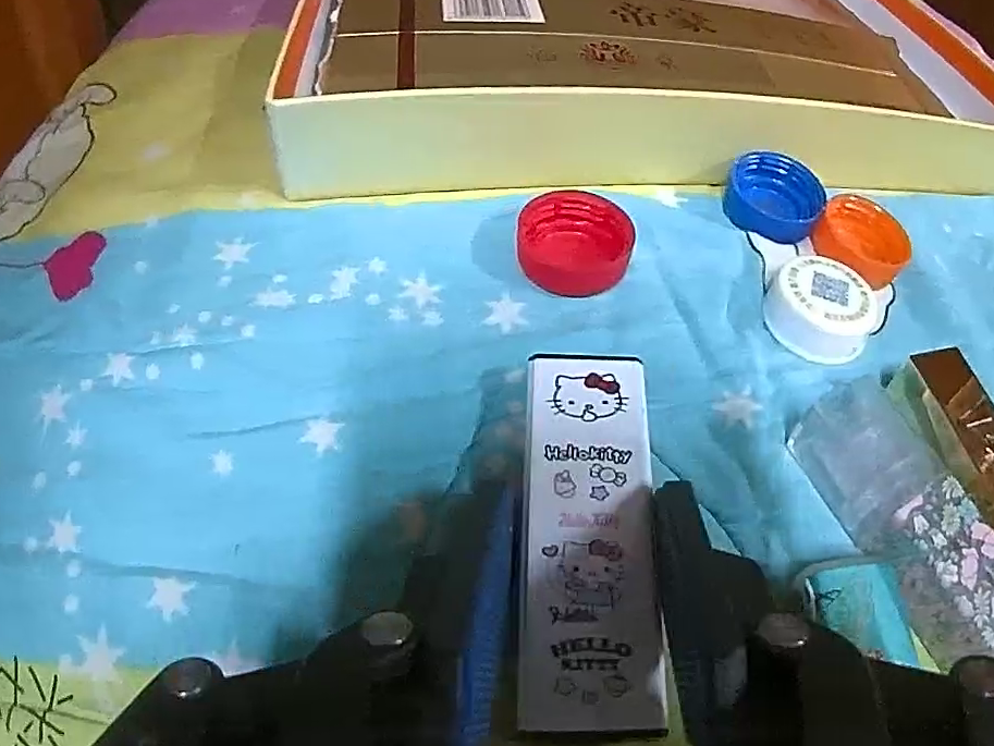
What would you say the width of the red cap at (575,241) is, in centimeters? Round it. Around 3 centimeters
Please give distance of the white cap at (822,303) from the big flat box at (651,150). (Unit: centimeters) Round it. Around 7 centimeters
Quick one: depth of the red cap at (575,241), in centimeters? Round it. Around 17 centimeters
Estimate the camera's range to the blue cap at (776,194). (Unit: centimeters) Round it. Around 20 centimeters
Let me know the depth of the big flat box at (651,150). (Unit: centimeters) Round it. Around 19 centimeters
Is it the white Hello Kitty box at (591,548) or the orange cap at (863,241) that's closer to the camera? The white Hello Kitty box
